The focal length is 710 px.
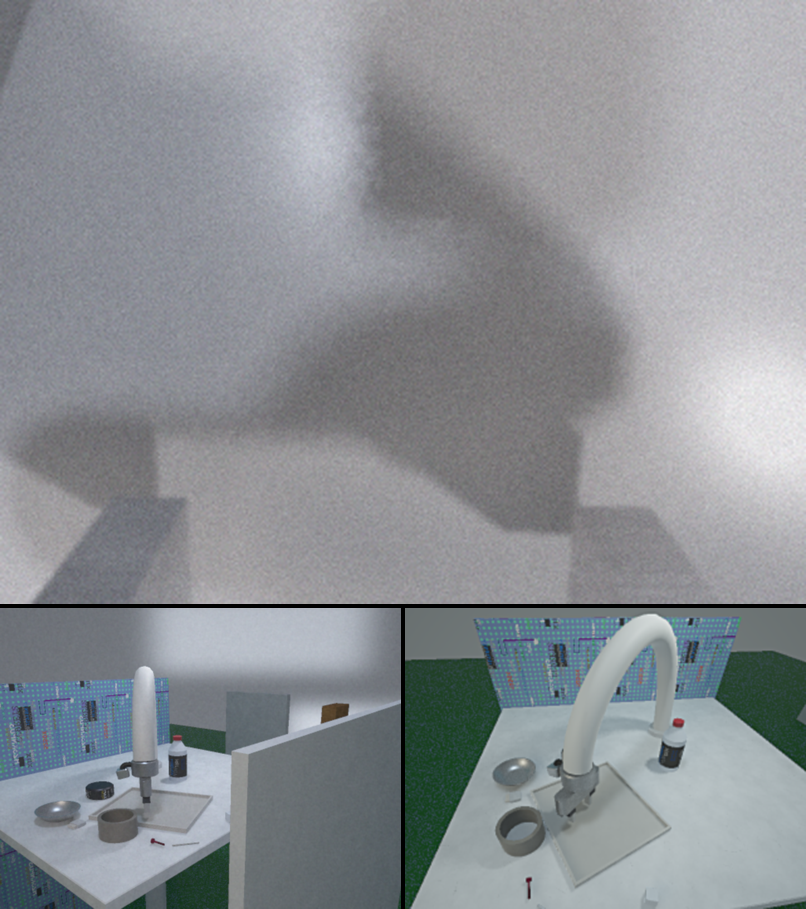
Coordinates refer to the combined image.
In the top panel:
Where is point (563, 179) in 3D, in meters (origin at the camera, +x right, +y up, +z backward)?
(0.022, 0.017, -0.099)

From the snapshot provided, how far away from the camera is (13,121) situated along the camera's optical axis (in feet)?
0.323

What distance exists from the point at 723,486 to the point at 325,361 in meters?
0.062

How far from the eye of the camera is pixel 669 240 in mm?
101

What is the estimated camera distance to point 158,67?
97 mm

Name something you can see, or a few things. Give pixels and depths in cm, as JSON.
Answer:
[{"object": "tray", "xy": [393, 269], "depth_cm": 10.2}]

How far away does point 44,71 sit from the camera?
0.318 feet

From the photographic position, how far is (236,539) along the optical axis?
0.113 m

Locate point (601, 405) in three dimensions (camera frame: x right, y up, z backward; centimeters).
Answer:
(2.9, -1.5, -10.6)

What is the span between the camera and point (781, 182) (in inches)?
3.88

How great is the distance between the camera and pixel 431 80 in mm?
96

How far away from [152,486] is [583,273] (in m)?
0.073

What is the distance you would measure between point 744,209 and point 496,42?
41 millimetres

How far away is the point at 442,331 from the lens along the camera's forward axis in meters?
0.104

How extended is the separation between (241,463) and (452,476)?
1.29 inches
